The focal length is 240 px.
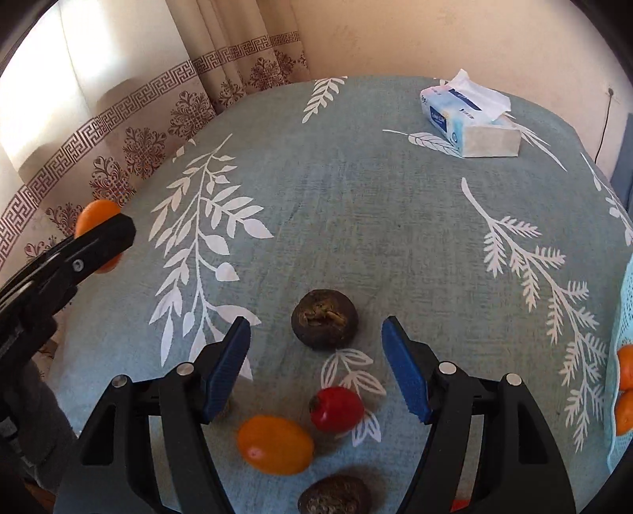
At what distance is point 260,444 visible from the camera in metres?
0.10

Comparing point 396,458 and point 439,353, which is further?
point 439,353

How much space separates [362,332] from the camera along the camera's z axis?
0.494ft

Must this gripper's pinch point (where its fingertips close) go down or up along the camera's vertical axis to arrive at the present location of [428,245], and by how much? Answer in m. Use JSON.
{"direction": "up", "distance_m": 0.047}

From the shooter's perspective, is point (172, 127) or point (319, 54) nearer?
point (172, 127)

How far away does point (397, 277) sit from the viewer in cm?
16.6

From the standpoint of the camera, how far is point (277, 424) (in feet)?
0.35

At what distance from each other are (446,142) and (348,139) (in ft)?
0.41

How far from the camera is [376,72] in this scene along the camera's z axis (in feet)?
2.50

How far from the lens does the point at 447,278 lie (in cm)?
15.5

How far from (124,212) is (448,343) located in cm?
46.3

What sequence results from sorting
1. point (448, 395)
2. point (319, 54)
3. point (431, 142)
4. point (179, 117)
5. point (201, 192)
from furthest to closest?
point (319, 54) → point (179, 117) → point (201, 192) → point (431, 142) → point (448, 395)

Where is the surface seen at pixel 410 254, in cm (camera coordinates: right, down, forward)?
(7.3, -0.5, 17.4)

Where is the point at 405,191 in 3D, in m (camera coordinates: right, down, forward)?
(0.086, -0.063, 0.209)

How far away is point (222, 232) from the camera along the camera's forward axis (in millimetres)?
236

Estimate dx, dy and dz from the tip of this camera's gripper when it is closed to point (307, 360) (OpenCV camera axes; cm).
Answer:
(-0.5, 2.8, 1.8)

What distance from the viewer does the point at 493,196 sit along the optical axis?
0.18 meters

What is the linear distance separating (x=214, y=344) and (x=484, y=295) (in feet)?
0.55

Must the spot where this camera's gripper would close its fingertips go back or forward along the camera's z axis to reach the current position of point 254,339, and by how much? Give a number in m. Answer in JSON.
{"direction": "forward", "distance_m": 0.035}

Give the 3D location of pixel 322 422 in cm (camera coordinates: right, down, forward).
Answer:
(0.5, 8.4, 10.6)

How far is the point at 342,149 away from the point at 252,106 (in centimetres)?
28.8

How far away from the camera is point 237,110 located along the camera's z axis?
43.3 centimetres

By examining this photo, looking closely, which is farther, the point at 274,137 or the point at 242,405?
the point at 274,137

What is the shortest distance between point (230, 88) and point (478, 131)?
57.9cm

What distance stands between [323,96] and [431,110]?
0.20 m

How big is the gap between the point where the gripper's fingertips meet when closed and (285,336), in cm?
4.0

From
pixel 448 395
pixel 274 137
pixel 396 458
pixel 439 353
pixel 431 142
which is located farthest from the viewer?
pixel 274 137
